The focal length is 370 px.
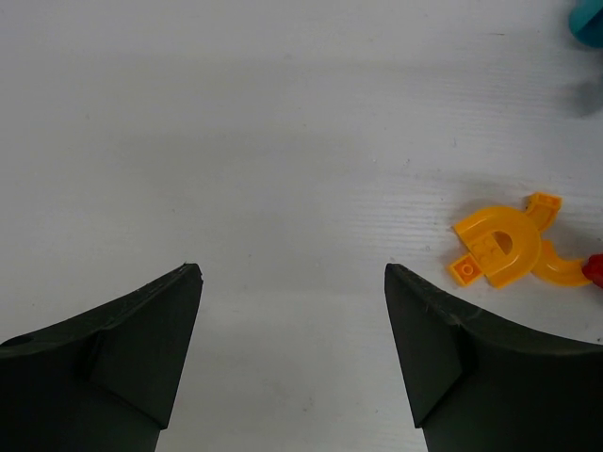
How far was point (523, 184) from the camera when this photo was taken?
0.795ft

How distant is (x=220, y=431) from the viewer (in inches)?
9.10

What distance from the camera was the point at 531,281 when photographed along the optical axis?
0.233 metres

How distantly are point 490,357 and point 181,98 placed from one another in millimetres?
267

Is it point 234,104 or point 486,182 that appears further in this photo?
point 234,104

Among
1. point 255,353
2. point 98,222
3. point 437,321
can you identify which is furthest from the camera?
point 98,222

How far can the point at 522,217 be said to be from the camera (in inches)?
8.80

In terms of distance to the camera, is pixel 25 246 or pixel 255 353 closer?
pixel 255 353

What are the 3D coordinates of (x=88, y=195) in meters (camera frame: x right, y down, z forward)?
(-0.155, -0.026, 0.262)

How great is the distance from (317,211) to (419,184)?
71 mm

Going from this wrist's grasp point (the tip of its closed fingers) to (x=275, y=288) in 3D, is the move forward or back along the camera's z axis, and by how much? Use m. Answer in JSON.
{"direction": "forward", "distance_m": 0.093}

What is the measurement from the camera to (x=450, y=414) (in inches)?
3.24

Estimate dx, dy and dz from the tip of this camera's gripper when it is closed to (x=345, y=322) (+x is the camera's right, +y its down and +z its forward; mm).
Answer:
(32, 42, 87)

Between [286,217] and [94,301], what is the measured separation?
0.470 feet

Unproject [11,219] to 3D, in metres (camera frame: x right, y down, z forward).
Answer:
(-0.211, -0.008, 0.263)

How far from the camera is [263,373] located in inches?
9.25

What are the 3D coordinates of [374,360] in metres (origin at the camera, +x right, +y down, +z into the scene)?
(0.044, 0.081, 0.232)

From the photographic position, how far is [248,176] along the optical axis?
256 mm

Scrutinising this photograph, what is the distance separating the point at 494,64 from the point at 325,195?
0.497 feet

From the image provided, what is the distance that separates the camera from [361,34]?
267 millimetres

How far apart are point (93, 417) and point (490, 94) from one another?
281mm

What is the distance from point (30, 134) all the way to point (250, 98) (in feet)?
0.549

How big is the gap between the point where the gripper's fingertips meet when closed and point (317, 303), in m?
0.096

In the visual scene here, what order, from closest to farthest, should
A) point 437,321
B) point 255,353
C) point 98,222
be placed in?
point 437,321, point 255,353, point 98,222

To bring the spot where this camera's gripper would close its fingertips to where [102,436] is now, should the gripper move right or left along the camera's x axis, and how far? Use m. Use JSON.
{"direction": "left", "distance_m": 0.039}

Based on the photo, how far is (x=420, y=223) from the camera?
0.243 metres
